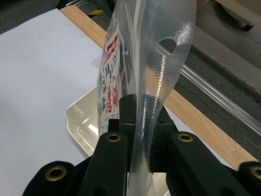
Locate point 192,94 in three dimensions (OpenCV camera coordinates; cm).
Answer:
(41.3, -2.5, 121.2)

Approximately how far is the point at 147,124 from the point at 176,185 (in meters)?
0.025

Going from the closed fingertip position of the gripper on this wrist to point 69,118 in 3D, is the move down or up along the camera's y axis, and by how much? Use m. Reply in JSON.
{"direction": "down", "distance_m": 0.035}

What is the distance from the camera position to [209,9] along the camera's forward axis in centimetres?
162.6

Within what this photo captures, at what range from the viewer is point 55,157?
37.6 cm

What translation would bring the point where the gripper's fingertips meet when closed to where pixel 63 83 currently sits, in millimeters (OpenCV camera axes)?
(-178, -44, 344)

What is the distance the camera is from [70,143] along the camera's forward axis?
15.46 inches

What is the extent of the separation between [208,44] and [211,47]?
32 millimetres

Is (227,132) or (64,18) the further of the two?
(227,132)

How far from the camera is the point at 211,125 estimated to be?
0.478m

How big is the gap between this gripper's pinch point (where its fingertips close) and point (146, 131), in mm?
38

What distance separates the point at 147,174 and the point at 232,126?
4.094 feet

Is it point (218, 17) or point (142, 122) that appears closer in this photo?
point (142, 122)

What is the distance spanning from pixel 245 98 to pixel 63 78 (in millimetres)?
1242

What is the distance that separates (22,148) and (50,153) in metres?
0.063

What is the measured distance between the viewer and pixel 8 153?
0.367 m

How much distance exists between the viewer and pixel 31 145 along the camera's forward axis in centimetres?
37.9

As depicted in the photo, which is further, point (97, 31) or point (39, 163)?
point (97, 31)

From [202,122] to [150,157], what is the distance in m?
0.442

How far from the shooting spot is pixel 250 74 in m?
1.340

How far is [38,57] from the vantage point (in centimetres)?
48.2

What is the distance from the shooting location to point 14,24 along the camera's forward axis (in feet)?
4.214

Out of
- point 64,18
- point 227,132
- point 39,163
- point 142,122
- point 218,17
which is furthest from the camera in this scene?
point 218,17

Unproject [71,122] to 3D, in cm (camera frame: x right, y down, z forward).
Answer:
(-12.6, 5.1, 37.1)

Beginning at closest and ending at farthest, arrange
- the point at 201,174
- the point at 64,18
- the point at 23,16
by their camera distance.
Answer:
1. the point at 201,174
2. the point at 64,18
3. the point at 23,16

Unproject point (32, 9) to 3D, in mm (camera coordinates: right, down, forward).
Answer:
(-788, -710, 1375)

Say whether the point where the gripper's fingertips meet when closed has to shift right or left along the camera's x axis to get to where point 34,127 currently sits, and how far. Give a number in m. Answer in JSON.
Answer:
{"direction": "left", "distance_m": 0.225}
